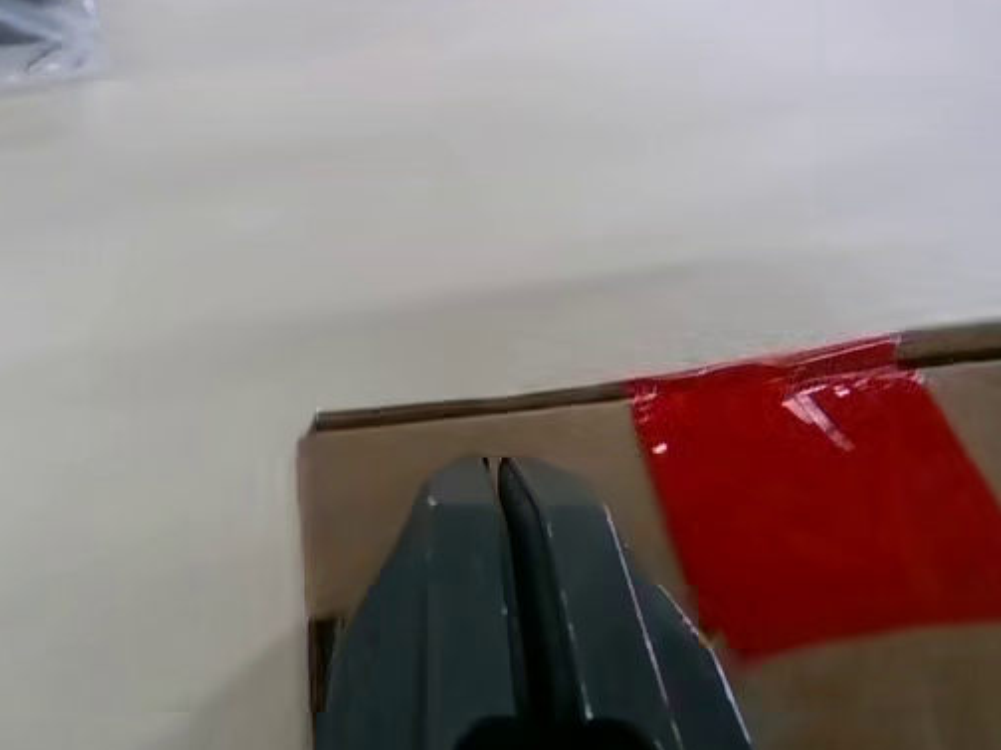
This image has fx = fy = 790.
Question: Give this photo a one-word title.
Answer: Cardboard

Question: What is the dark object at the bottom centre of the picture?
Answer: It looks like the closed jaws of the gripper.

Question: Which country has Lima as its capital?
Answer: Lima is the capital of Peru.

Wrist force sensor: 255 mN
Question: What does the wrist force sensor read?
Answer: 255 mN

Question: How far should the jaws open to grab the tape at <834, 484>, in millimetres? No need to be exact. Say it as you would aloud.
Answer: Forty-two millimetres.

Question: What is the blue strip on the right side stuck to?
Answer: The strip is red, and it's stuck to cardboard.

